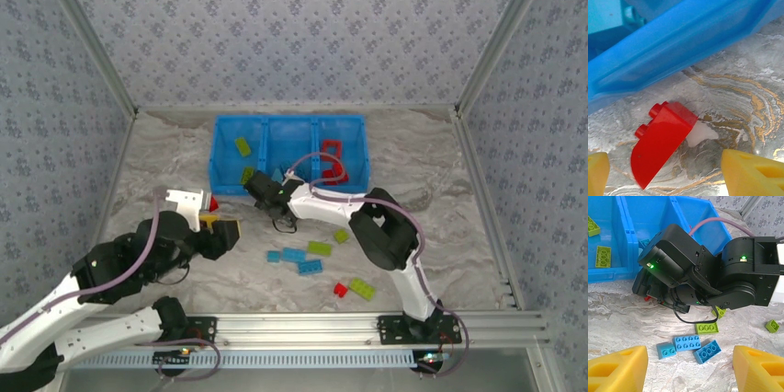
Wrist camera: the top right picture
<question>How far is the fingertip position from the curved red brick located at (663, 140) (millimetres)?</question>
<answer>16 millimetres</answer>
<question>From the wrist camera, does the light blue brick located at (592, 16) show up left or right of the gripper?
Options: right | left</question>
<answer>left</answer>
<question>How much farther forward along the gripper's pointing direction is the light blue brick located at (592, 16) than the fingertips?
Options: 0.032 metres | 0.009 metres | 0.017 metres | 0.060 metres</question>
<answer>0.032 metres</answer>
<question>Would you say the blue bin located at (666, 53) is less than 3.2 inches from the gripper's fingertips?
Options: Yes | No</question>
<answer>Yes</answer>
